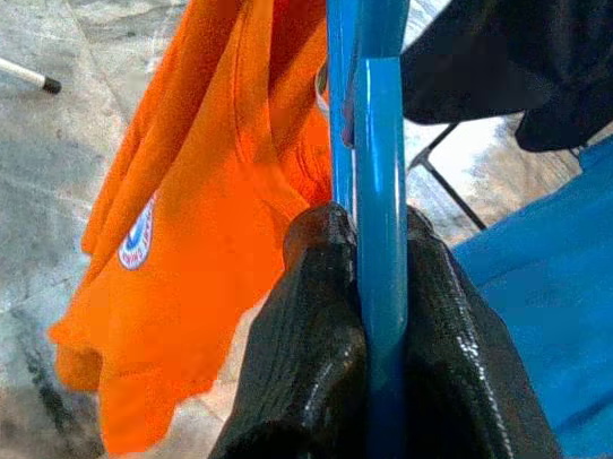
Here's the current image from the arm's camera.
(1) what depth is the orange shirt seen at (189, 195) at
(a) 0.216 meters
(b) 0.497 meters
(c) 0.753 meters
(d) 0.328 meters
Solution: (a) 0.216 meters
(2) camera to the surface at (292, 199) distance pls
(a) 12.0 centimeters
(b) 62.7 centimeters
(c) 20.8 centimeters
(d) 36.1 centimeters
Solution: (c) 20.8 centimeters
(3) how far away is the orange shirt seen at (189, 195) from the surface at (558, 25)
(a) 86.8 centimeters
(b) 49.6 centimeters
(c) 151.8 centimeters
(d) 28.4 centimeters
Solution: (b) 49.6 centimeters
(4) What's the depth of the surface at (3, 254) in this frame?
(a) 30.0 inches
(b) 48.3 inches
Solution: (a) 30.0 inches
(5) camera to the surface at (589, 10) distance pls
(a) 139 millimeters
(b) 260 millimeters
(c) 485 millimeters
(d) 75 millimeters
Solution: (c) 485 millimeters
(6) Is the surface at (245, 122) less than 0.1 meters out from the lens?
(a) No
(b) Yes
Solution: (a) No
